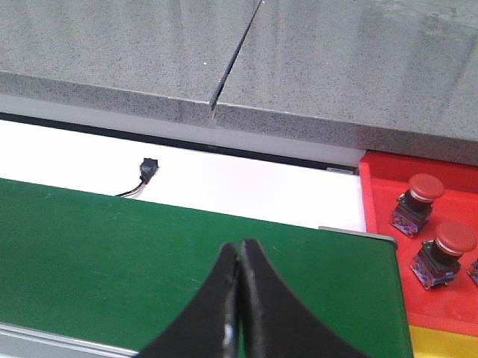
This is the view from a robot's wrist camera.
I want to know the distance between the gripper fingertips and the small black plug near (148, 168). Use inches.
About 16.5 inches straight-line.
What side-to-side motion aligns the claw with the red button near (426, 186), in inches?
That's 8.2 inches right.
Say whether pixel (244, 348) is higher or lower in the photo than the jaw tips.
In the photo, pixel (244, 348) appears lower than the jaw tips.
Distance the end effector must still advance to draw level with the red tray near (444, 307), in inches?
Around 8.6 inches forward.
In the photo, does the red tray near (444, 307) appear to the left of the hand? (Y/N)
N
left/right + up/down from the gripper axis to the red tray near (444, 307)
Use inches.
The gripper should go 8.4 inches right and 7.9 inches down.
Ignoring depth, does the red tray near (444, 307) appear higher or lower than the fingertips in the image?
In the image, the red tray near (444, 307) appears lower than the fingertips.
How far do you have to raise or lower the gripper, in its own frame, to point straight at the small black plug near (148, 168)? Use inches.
Shift 4.2 inches down.
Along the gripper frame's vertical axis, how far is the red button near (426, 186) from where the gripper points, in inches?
Move the gripper 3.6 inches down.
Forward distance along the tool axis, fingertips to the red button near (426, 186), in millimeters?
The red button near (426, 186) is 288 millimeters ahead.
